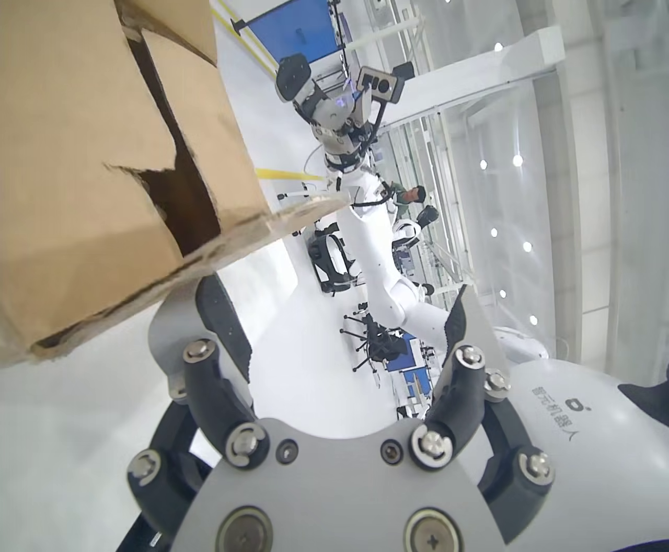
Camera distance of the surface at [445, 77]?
Roughly 458.1 centimeters
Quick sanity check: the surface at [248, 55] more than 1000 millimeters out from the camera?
Yes
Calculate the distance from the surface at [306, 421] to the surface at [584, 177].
Roughly 571.4 centimeters
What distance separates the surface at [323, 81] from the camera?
Roughly 408.2 centimeters
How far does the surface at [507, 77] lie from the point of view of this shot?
Roughly 428.3 centimeters
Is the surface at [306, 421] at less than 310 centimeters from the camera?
Yes
